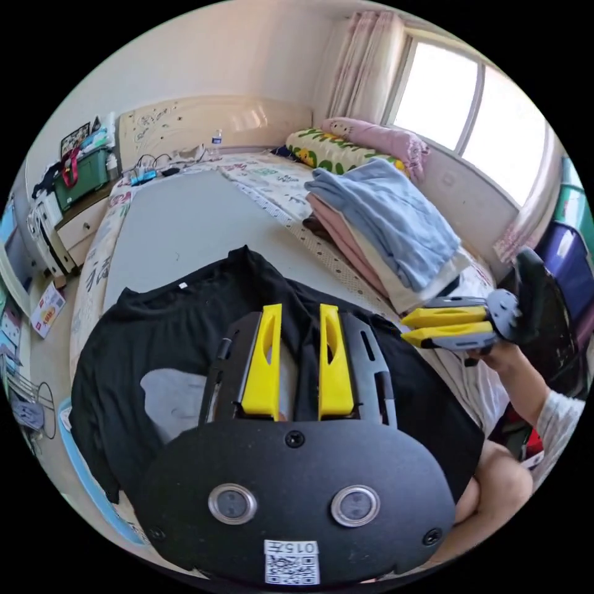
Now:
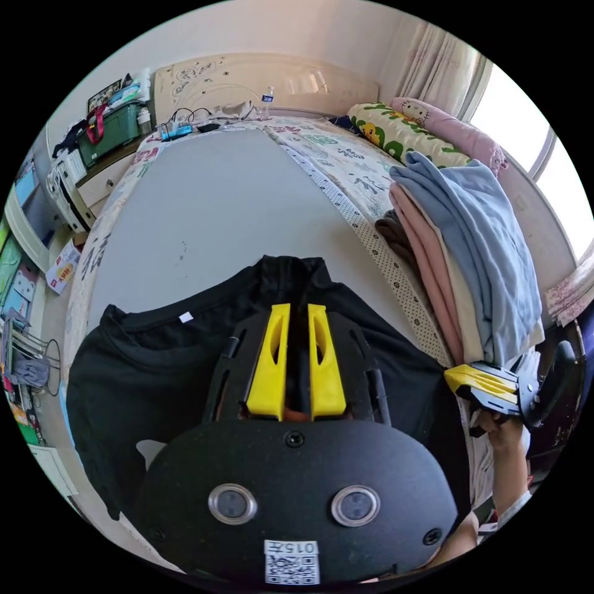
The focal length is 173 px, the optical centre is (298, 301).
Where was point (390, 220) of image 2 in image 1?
[312, 218]
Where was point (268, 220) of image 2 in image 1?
[230, 232]
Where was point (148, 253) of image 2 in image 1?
[151, 261]
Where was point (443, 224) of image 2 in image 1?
[342, 208]
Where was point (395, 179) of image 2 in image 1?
[309, 190]
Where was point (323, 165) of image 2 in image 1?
[265, 192]
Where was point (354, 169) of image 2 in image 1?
[289, 190]
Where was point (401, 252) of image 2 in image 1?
[322, 235]
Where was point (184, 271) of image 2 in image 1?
[180, 266]
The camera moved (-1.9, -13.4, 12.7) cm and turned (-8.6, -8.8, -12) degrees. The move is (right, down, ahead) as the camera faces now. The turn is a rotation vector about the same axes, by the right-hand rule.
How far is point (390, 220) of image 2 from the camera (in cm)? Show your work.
In image 1: (312, 218)
Lens distortion: too large to triangulate
Depth by eye ≈ 29.7 cm
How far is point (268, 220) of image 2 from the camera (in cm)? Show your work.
In image 1: (230, 232)
Lens distortion: too large to triangulate
Depth by eye ≈ 28.4 cm
